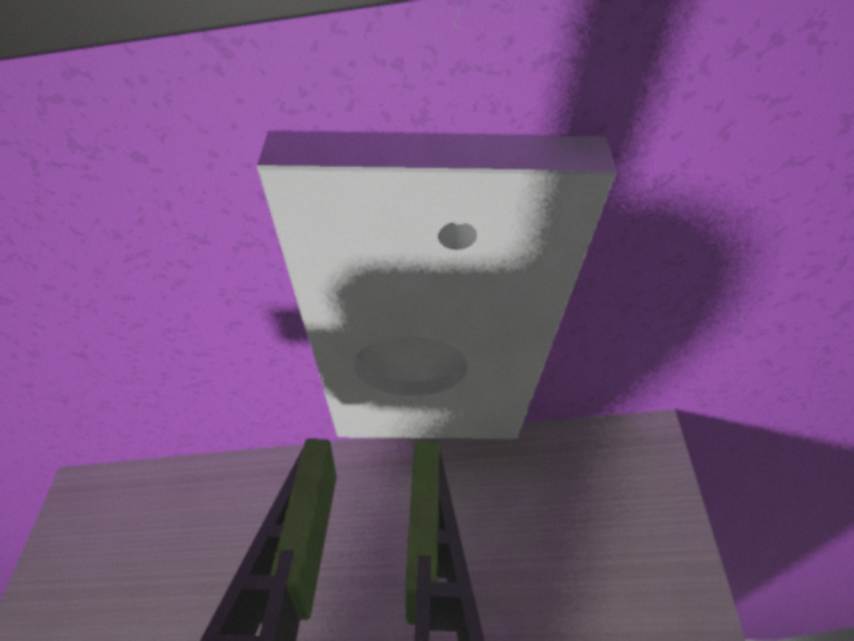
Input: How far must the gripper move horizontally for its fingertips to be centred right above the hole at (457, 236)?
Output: 6 cm
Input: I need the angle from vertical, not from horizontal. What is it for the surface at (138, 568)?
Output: 0°
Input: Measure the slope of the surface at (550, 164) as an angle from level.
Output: 88°
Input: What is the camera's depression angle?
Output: 36°
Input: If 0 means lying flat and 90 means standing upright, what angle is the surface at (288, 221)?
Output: 0°
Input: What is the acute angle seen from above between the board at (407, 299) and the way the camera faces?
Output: 1°
